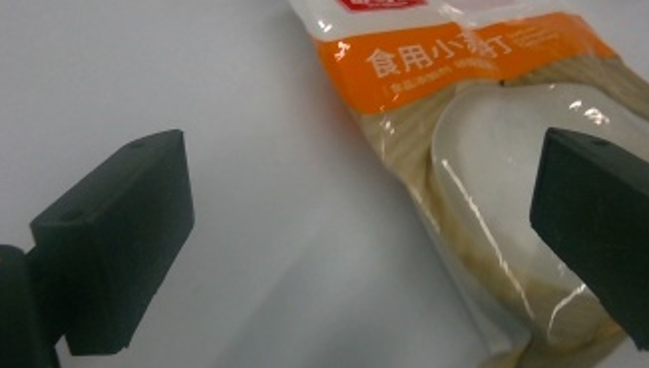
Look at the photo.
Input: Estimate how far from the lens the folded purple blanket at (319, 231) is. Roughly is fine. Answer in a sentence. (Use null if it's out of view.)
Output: null
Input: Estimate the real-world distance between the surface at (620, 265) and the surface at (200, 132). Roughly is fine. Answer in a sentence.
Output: The Euclidean distance from the surface at (620, 265) to the surface at (200, 132) measures 14 cm.
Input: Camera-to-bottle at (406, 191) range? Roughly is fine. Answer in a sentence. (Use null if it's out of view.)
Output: null
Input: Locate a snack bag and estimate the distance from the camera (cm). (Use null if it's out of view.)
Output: (510, 156), 15 cm
